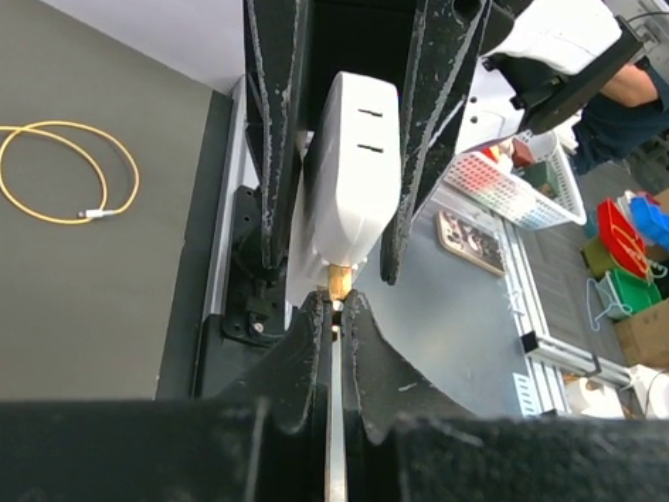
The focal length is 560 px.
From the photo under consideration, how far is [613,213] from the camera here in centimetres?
343.6

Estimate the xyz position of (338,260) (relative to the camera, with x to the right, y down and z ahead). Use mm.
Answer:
(1, 2, 145)

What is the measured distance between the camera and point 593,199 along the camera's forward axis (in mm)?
3817

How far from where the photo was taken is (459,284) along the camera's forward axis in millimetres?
851

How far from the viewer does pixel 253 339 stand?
1.821 feet

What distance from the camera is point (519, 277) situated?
3.163 feet

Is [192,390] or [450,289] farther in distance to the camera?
[450,289]

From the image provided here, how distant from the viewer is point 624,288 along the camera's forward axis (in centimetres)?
311.2

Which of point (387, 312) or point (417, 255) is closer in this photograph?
point (387, 312)

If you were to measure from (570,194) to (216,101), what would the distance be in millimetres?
703

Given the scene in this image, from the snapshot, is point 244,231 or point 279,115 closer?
point 279,115

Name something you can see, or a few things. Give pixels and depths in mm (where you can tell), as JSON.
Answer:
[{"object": "thin yellow wire", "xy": [0, 166]}, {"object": "white slotted block", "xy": [350, 169], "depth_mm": 137}, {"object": "plug", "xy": [336, 277], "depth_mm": 148}]

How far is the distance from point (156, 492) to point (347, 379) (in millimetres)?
61

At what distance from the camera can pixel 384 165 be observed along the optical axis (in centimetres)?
13.9

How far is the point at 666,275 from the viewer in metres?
3.31

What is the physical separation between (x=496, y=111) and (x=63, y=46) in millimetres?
481

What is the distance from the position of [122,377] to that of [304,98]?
1.222ft

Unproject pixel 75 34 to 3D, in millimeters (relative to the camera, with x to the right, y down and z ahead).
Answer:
(-303, -253, 634)
